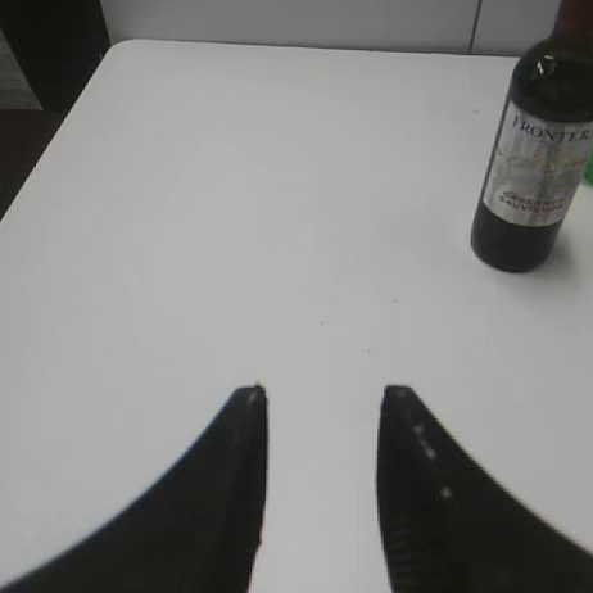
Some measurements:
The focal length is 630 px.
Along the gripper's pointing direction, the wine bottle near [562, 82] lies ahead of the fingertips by 0.26 metres.
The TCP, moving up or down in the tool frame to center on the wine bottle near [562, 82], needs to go 0.04 metres up.
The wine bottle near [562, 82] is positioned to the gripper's right.
